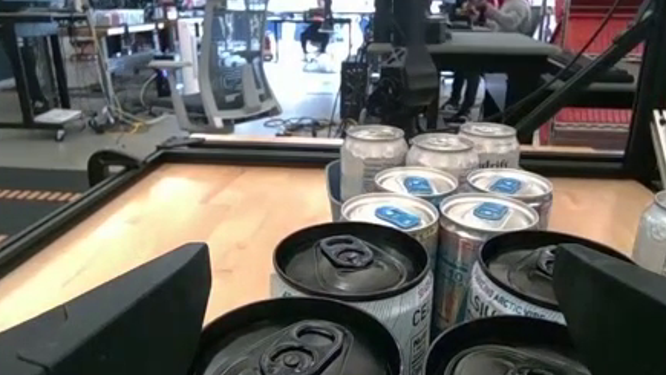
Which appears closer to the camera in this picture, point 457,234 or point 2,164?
point 457,234

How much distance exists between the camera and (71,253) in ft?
1.872

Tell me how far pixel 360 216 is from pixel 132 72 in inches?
197.05

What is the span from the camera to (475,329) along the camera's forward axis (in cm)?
14.5

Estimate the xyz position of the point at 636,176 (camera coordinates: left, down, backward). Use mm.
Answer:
(-505, -18, -804)

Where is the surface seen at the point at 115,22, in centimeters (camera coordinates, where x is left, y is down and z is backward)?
(193.4, -147.4, -441.5)

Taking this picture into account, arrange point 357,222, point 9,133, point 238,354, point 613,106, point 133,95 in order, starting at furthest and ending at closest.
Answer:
point 133,95 > point 9,133 > point 613,106 > point 357,222 > point 238,354

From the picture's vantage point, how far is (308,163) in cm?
87.8

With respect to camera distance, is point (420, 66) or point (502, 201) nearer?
point (502, 201)

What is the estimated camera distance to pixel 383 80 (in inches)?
28.49

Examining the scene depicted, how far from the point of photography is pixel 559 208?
709mm

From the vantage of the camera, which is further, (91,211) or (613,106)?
(613,106)

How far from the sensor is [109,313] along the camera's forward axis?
73mm

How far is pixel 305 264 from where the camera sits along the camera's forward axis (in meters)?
0.183

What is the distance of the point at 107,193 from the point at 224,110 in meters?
2.170

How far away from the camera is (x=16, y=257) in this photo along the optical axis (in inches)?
21.21

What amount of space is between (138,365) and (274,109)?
299.2 cm

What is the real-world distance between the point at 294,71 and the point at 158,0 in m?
1.622

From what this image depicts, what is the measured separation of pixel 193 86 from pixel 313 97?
1221 millimetres

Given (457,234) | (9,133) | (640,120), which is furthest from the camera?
(9,133)

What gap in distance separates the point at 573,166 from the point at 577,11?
200.1cm

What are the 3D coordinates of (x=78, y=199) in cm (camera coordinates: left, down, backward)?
(33.8, 1.6, -66.8)

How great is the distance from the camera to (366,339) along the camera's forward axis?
14.4 centimetres
